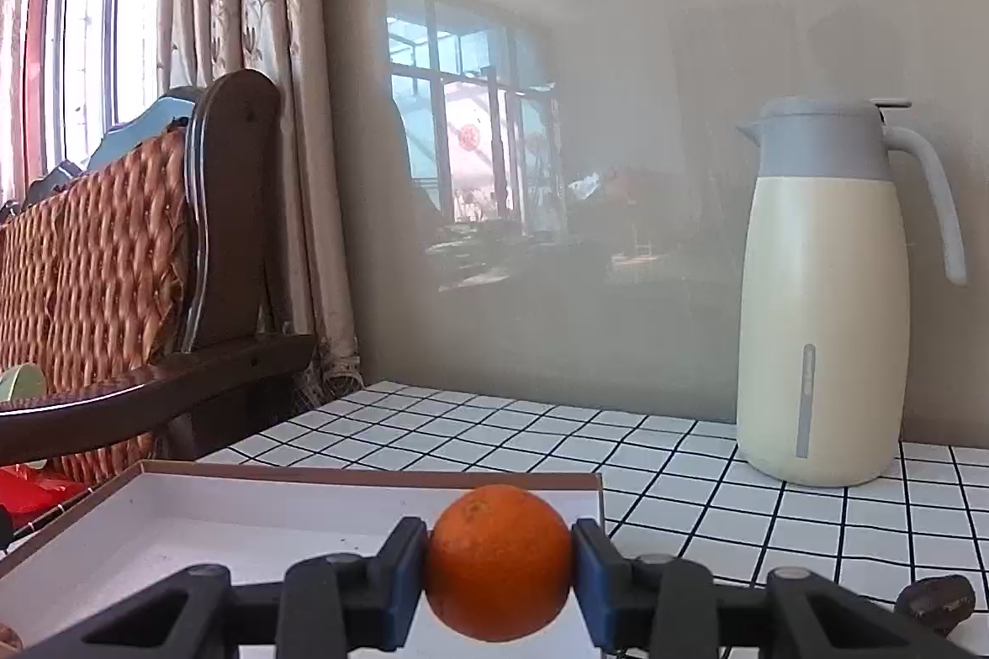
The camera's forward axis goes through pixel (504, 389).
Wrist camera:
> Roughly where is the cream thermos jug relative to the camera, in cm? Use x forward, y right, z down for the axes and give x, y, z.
(36.4, 20.8, -4.6)
